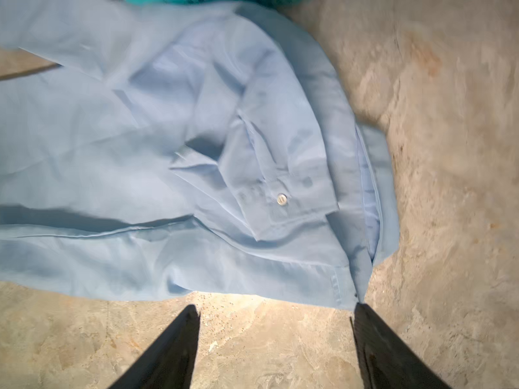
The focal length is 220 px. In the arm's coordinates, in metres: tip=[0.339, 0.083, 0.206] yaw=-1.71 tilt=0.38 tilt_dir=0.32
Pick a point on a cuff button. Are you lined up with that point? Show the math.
Cuff button: at (282, 198)
Where the gripper would land: (296, 216)
Error right in the image ≈ -0.018 m
Error up in the image ≈ 0.020 m
Image right, in the arm's axes = (cos(yaw), sin(yaw)) = (cos(-1.71), sin(-1.71)) = (-0.139, -0.990)
Image up, in the arm's axes = (-sin(yaw), cos(yaw)) = (0.990, -0.139)
Move = error right * image right + error up * image up = -0.018 * (-0.139, -0.990) + 0.020 * (0.990, -0.139) = (0.022, 0.015) m
Target = tip + move = (0.339, 0.083) + (0.022, 0.015) = (0.361, 0.098) m
Distance to move = sqrt(0.022^2 + 0.015^2) = 0.027 m
Lined up (within 0.02 m)? 0.027 >= 0.02, so no
